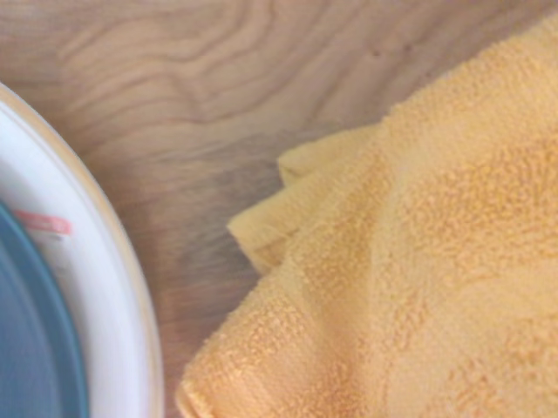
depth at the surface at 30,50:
199 millimetres
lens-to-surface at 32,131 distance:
177 millimetres
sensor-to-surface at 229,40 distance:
199 millimetres
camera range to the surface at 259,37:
199 millimetres
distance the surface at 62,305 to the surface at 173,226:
46 millimetres
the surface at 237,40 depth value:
199 millimetres
